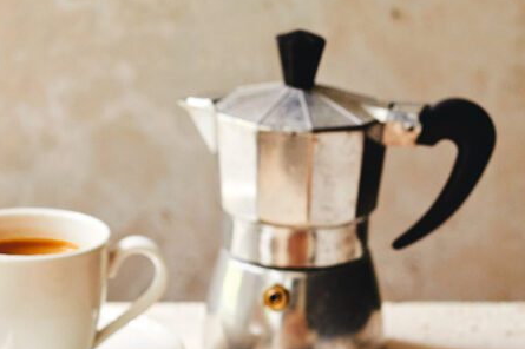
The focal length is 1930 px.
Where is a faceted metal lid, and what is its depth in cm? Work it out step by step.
Location: (296, 94)
Opposite edges: (217, 99), (365, 98)
Size in the image = √((365 - 217)² + (99 - 98)²) = 148 px
Real size ≈ 6.6 cm
Distance = focal length × real size / size in the image = 1930 × 6.6 / 148 = 86.1 cm
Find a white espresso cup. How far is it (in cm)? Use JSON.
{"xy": [38, 291], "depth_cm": 83.1}
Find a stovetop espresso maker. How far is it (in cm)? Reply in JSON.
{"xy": [315, 216], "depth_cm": 86.2}
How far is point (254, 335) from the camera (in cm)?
87.3
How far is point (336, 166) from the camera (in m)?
0.857
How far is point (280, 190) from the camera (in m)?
0.861
